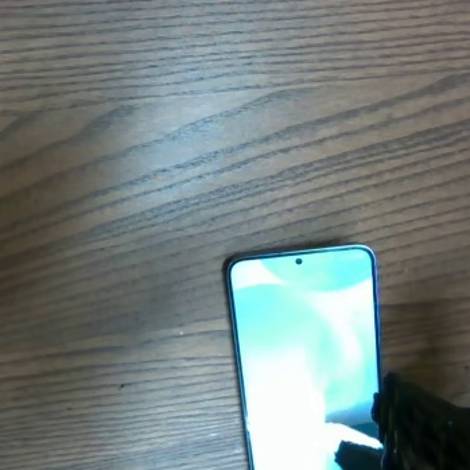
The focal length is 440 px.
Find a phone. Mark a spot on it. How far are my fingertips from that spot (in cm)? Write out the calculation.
Where the fingertips would meet: at (171, 398), depth ≈ 9.5 cm
Phone: at (302, 291), depth ≈ 23.8 cm
Forward = object depth - fingertip depth = 23.8 - 9.5 = 14.3 cm
Right of the fingertips ≈ 7.0 cm
Down from the fingertips ≈ -0.8 cm
Total distance = sqrt(forward^2 + right^2 + down^2) = sqrt(14.3^2 + 7.0^2 + (-0.8)^2) = 15.9 cm
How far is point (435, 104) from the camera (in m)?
0.240
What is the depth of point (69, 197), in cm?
22.2
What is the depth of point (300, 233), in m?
0.242
